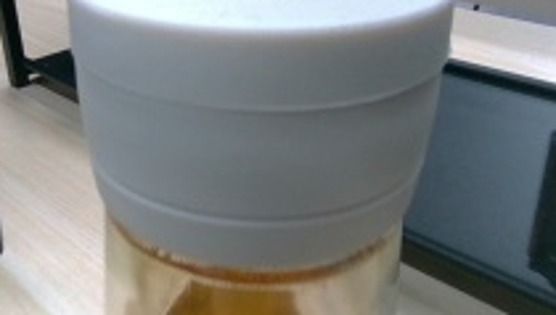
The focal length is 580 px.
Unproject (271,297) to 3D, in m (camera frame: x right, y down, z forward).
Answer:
(-0.001, 0.021, 0.088)

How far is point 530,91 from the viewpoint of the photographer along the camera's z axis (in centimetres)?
37.5

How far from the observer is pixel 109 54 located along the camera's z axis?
0.071 meters

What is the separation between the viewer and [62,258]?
0.237m

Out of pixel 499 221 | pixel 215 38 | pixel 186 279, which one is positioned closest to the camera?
pixel 215 38

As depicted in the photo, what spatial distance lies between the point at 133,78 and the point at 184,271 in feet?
0.106

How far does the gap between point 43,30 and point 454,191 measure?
370 millimetres

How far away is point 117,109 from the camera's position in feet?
0.247

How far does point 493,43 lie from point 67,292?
0.402 metres

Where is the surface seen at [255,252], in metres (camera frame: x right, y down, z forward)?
(-0.003, 0.013, 0.082)

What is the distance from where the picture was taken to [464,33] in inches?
20.13

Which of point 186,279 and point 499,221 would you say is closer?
point 186,279

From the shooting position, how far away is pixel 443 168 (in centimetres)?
29.9

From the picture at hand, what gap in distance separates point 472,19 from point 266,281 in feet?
1.690

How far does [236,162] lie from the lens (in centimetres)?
7.4

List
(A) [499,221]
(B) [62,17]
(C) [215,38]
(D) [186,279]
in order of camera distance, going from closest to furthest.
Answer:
(C) [215,38] → (D) [186,279] → (A) [499,221] → (B) [62,17]

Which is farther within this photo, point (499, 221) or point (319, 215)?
point (499, 221)

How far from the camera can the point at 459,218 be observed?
10.43 inches

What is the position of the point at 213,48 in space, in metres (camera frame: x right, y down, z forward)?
(-0.008, -0.013, 0.066)

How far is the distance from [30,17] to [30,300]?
37.4 cm

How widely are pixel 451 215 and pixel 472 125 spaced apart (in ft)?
0.296

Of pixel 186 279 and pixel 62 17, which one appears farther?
pixel 62 17

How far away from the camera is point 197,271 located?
0.284 feet
